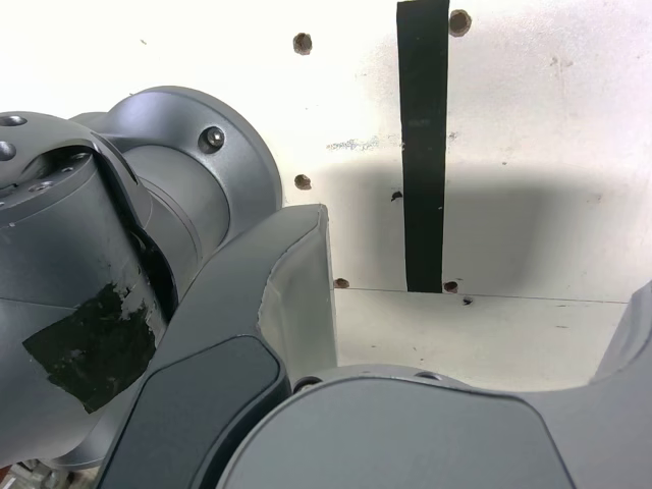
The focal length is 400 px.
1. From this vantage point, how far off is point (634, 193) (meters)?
I'd say 0.177 m.
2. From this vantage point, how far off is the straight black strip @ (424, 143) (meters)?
I'd say 0.185 m.
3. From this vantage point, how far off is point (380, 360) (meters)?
I'd say 0.280 m.
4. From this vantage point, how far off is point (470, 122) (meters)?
I'd say 0.176 m.
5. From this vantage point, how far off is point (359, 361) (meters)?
I'd say 0.285 m.
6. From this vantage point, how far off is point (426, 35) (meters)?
I'd say 0.160 m.
